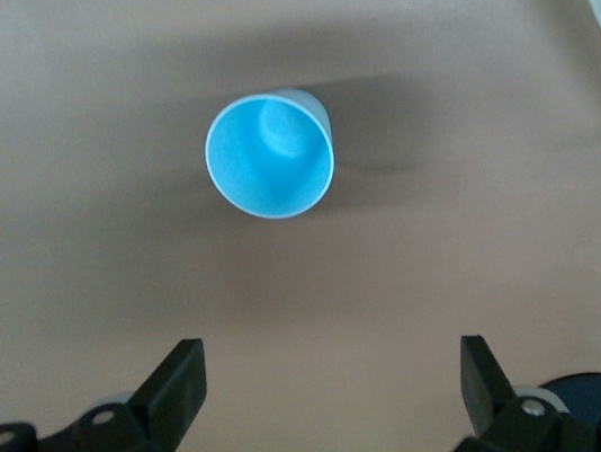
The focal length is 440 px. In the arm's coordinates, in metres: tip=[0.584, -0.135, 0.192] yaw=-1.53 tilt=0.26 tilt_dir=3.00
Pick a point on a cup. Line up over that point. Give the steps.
Cup: at (268, 144)
Spot straight below the gripper: (358, 168)
Error right in the picture ≈ -0.071 m
Error up in the picture ≈ 0.020 m
Picture right, in the arm's axes = (cos(yaw), sin(yaw)) = (cos(-1.53), sin(-1.53)) = (0.041, -0.999)
Picture up, in the arm's axes = (-sin(yaw), cos(yaw)) = (0.999, 0.041)
Move = error right * picture right + error up * picture up = -0.071 * (0.041, -0.999) + 0.020 * (0.999, 0.041) = (0.017, 0.072) m
Goal = tip + move = (0.584, -0.135) + (0.017, 0.072) = (0.601, -0.063) m
Distance to move = sqrt(0.017^2 + 0.072^2) = 0.074 m
Lined up before moving (within 0.02 m)? 0.074 >= 0.02, so no
